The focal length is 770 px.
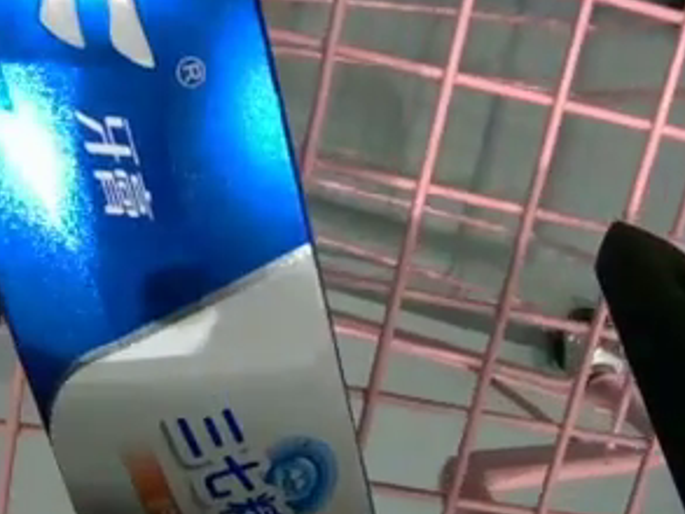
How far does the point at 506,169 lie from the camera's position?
31.49 inches

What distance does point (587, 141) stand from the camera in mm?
806

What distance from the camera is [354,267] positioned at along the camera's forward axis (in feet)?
2.59

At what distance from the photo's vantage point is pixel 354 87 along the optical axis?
2.503 ft

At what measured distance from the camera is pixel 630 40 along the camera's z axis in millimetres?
784

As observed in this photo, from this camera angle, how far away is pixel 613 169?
81.3 cm

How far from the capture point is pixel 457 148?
2.611 feet

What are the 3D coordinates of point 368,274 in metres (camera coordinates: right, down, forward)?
(0.021, 0.020, 0.791)

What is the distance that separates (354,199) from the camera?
2.598ft

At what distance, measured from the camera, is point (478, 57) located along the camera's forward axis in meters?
0.77
